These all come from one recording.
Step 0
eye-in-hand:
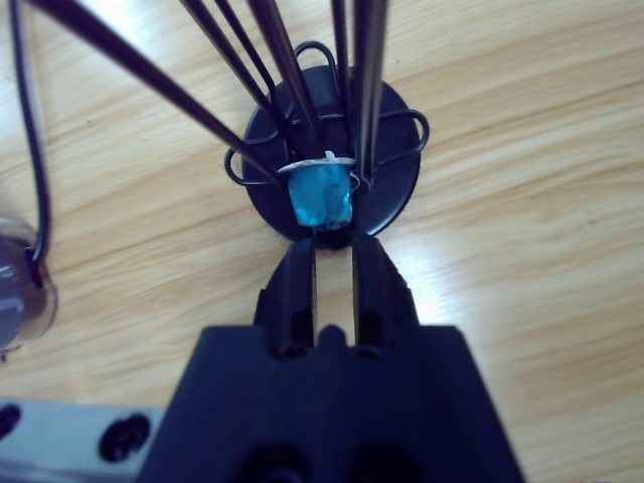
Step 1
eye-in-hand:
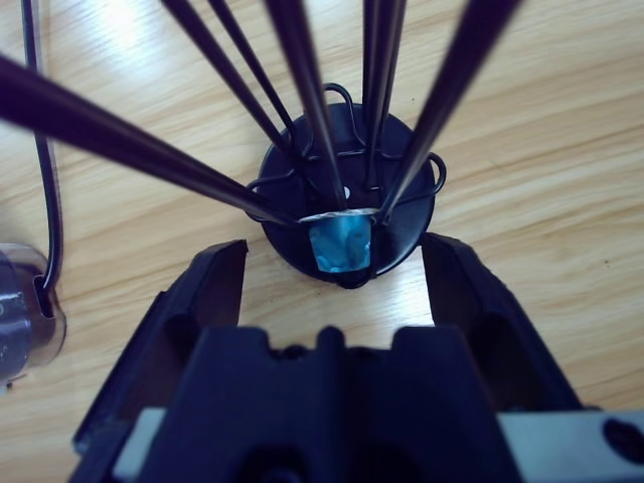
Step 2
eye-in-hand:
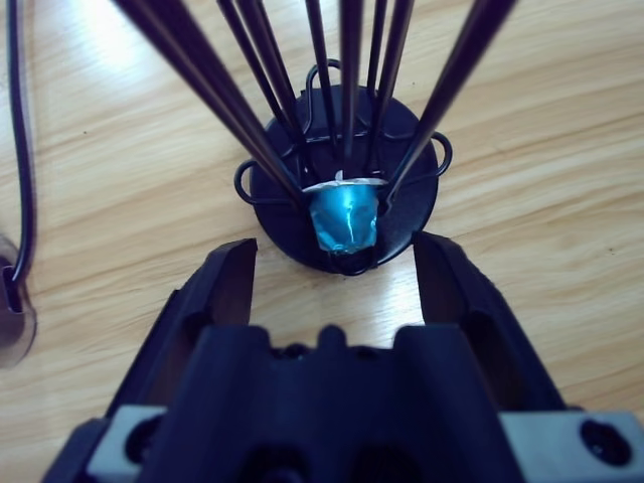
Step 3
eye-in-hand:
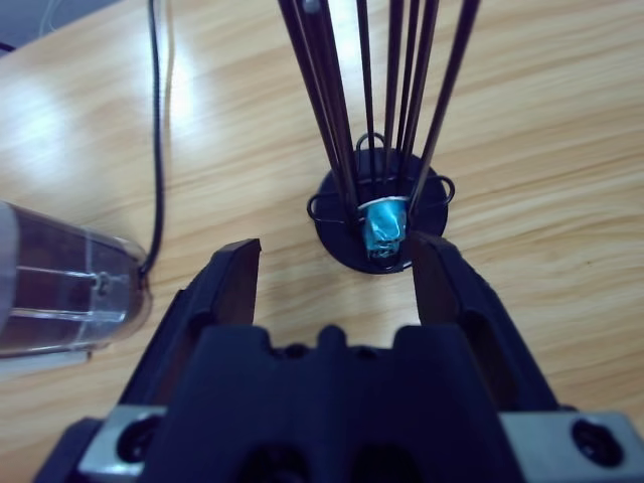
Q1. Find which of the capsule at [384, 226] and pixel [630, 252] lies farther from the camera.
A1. pixel [630, 252]

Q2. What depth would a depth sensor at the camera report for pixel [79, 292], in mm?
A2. 204 millimetres

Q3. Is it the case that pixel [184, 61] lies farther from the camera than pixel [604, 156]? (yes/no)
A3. yes

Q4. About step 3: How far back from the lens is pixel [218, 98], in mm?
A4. 305 millimetres

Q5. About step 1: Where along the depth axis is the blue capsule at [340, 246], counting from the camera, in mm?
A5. 123 millimetres

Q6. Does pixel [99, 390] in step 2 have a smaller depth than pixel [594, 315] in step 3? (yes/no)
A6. yes

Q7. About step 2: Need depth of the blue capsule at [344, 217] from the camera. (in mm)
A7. 111 millimetres

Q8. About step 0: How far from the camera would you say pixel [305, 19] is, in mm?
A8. 187 millimetres

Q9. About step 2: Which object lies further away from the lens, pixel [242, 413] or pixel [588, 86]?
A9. pixel [588, 86]

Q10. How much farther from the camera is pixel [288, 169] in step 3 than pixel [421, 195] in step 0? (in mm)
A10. 91 millimetres

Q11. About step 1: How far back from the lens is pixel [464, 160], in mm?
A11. 184 millimetres

